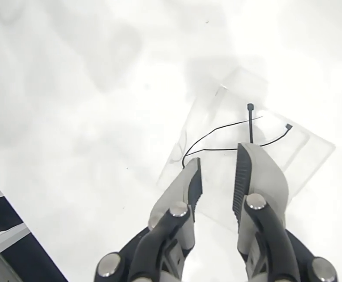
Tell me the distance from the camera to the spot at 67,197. 0.263 meters
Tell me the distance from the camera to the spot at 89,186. 0.245 meters
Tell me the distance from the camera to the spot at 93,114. 0.220 meters
